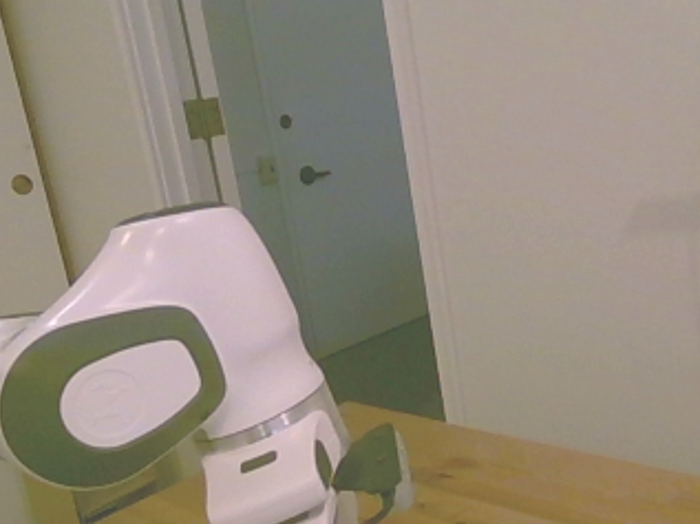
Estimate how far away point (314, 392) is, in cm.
52.1
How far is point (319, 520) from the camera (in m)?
0.47
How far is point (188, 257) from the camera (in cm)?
47.5
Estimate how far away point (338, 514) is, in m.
0.56
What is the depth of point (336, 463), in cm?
51.3
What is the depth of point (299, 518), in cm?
47.0
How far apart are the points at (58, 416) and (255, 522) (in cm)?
11.2
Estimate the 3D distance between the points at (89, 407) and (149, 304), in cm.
6.3
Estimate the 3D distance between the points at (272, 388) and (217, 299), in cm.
6.0
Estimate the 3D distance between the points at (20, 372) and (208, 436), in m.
0.12
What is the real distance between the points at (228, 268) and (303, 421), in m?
0.10
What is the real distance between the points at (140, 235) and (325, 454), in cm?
15.9
